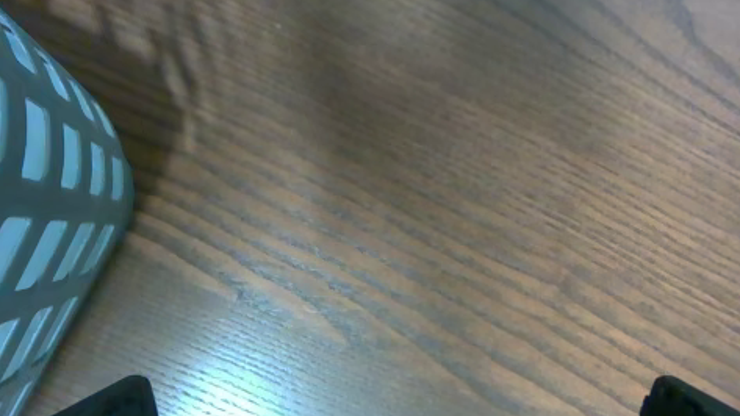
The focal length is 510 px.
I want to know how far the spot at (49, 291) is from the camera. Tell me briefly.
Around 17.2 cm.

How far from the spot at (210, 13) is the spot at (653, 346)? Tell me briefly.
29.1 cm

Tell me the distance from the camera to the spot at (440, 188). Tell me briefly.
About 26.4 cm.

